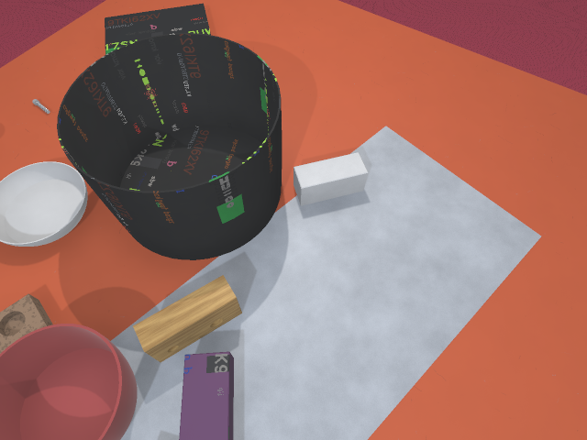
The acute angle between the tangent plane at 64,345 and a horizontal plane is 80°.
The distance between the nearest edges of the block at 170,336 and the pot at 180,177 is 4.5cm.
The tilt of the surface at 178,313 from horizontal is 0°.
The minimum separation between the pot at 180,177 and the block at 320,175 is 1.4cm.
